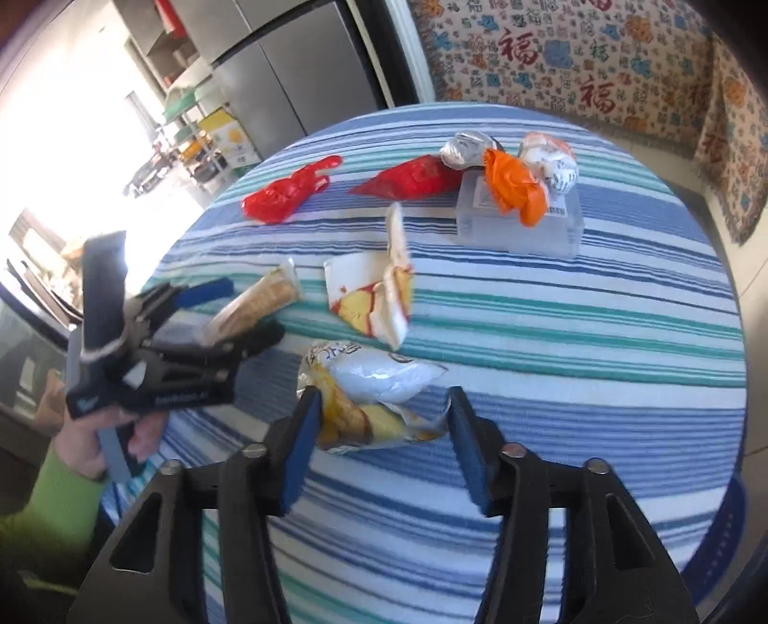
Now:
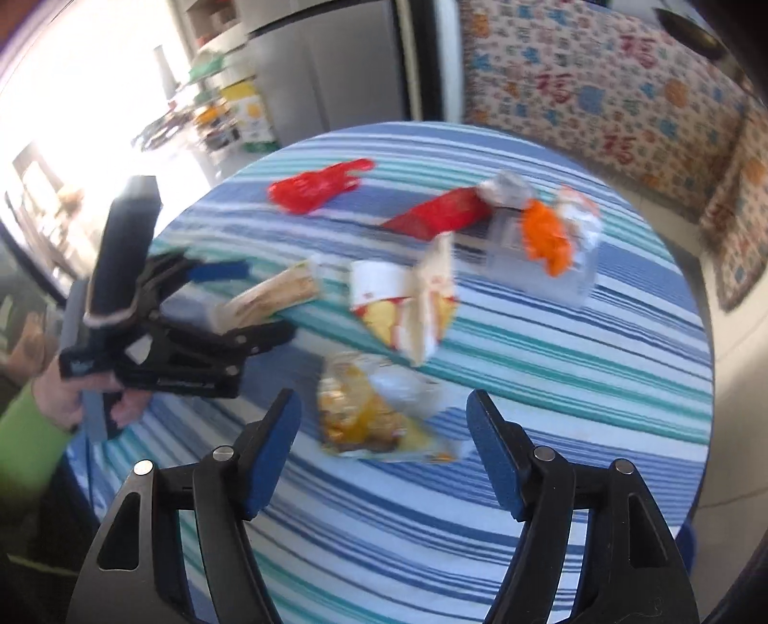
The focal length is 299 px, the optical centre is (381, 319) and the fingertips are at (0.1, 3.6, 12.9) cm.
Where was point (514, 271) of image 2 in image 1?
[493, 232]
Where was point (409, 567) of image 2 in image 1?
[414, 568]
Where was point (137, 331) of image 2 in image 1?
[131, 359]
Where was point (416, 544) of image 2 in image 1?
[420, 542]
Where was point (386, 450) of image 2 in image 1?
[365, 444]
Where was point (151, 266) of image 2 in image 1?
[142, 300]
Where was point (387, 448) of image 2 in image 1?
[365, 442]
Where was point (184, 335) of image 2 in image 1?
[176, 355]
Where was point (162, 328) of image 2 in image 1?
[156, 352]
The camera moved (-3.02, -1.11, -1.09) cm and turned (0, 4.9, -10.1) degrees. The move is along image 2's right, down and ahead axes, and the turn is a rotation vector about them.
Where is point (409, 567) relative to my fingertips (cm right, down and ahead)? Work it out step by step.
Match in image 1: (414, 568)
Lens distortion: too large to triangulate
Depth by eye ≈ 12.2 cm
Right of the camera ≈ 1.5 cm
Down from the camera ≈ 13.7 cm
Offset = (right, down, depth) - fingertips = (1.5, 13.7, 12.2) - (0.1, 3.6, 12.9) = (1.4, 10.1, -0.7) cm
Would closing now pinch that exact spot? no
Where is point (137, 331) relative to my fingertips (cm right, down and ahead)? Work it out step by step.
Match in image 1: (131, 359)
Lens distortion: too large to triangulate
Depth by eye ≈ 12.3 cm
Right of the camera ≈ -13.5 cm
Down from the camera ≈ 0.7 cm
Offset = (right, down, depth) - fingertips = (-13.5, 0.7, 12.3) - (0.1, 3.6, 12.9) = (-13.6, -2.9, -0.6) cm
Would closing now pinch that exact spot? no
